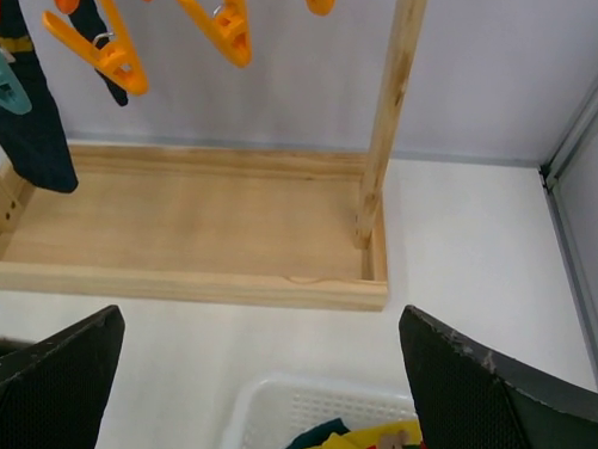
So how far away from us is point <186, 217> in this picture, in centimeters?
Looks like 69 cm.
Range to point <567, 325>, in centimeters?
Approximately 59 cm.
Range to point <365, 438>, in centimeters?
The depth is 42 cm.
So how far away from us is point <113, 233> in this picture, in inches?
I'd estimate 26 in.
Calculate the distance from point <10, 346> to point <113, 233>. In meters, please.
Roughly 0.37 m.
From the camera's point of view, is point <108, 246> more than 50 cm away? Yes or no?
Yes.
